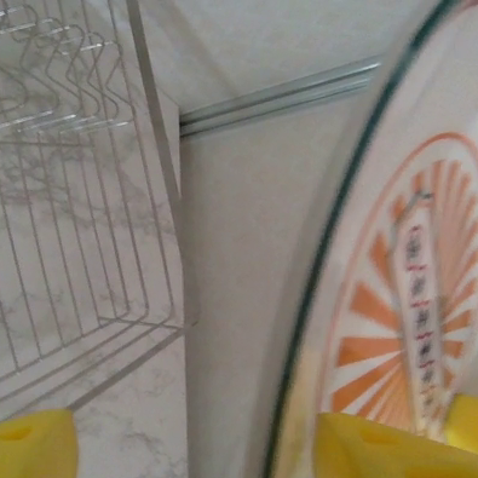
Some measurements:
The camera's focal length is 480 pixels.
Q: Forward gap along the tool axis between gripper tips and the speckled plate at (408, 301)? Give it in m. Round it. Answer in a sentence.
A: To be level with the speckled plate at (408, 301), the gripper must still advance 0.04 m.
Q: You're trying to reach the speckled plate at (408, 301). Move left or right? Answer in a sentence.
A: Relative to the gripper, the speckled plate at (408, 301) is on the right.
